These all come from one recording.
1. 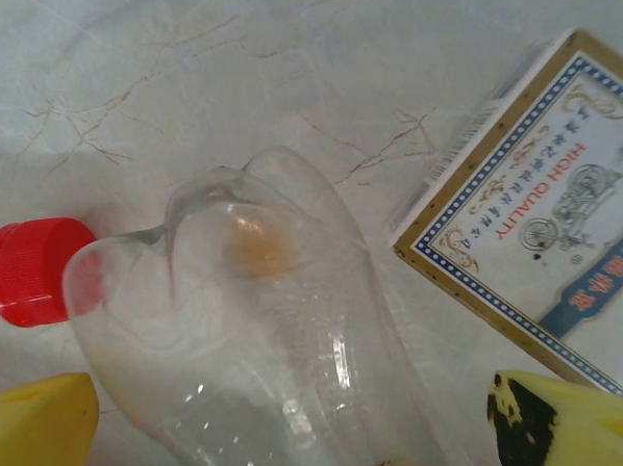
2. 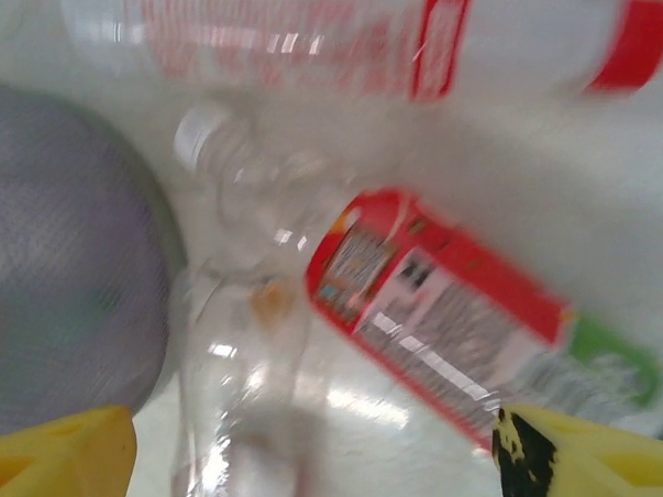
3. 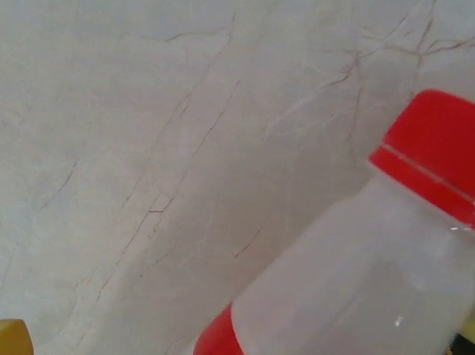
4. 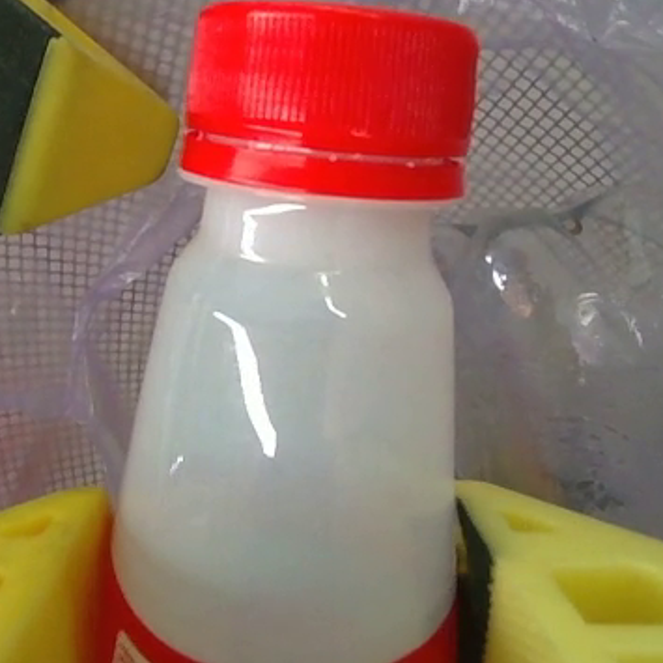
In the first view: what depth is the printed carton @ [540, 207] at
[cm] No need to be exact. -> approx. 9 centimetres
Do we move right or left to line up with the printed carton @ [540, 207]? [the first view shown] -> right
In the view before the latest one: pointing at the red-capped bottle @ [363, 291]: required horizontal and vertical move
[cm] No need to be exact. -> right by 3 centimetres, up by 2 centimetres
